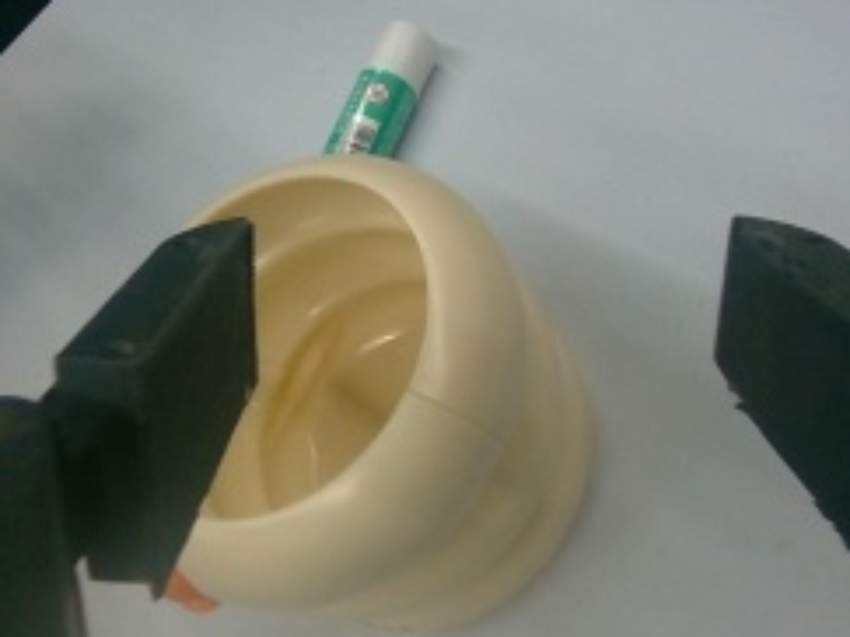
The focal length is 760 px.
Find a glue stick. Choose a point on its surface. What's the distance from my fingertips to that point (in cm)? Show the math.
Where the fingertips would meet: at (482, 267), depth: about 11.2 cm
Glue stick: at (376, 117), depth: about 29.4 cm
Forward = object depth - fingertip depth = 29.4 - 11.2 = 18.2 cm
Right of the fingertips: about -2.7 cm
Down from the fingertips: about -4.7 cm
Distance = sqrt(forward^2 + right^2 + down^2) = sqrt(18.2^2 + (-2.7)^2 + (-4.7)^2) = 19.0 cm
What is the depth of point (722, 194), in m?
0.24
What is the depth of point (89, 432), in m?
0.07
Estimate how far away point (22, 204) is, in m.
0.41
